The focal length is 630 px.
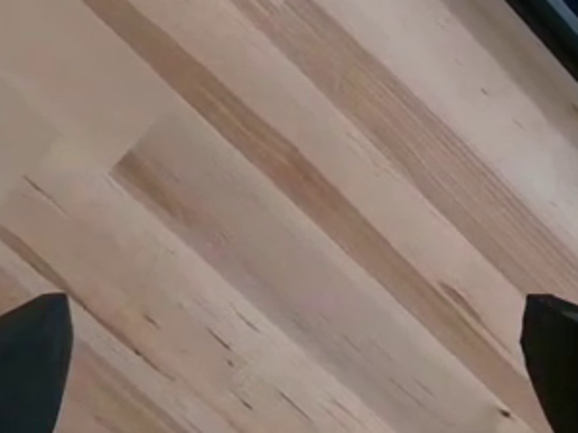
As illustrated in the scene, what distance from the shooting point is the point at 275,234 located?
0.890ft

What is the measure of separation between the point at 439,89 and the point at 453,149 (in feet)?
0.093

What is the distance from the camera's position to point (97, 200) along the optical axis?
0.814ft

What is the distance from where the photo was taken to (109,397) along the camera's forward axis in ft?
0.823

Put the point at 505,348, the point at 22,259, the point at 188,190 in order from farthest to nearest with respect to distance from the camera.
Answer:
the point at 505,348 → the point at 188,190 → the point at 22,259

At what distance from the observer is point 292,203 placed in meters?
0.273

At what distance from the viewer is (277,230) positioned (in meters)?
0.271

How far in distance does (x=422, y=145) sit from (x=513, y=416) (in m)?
0.137

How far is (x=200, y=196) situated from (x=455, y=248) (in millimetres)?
122

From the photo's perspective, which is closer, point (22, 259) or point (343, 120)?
point (22, 259)

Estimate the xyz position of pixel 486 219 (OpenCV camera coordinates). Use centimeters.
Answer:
(9.2, 0.1, 30.2)

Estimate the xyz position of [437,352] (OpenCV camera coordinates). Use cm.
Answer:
(6.8, 6.3, 29.5)

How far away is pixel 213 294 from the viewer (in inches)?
10.36

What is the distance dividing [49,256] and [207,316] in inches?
2.71

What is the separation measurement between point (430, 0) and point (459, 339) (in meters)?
0.157

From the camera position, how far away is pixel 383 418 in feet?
0.943

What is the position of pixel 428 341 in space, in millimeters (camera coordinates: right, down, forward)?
(63, 57, 293)

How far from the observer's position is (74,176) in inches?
9.65

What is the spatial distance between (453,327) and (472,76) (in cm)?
11.8

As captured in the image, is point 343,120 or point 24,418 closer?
point 24,418

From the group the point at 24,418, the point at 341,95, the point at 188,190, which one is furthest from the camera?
the point at 341,95

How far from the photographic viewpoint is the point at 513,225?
1.005 ft

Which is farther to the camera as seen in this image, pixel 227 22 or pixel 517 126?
pixel 517 126
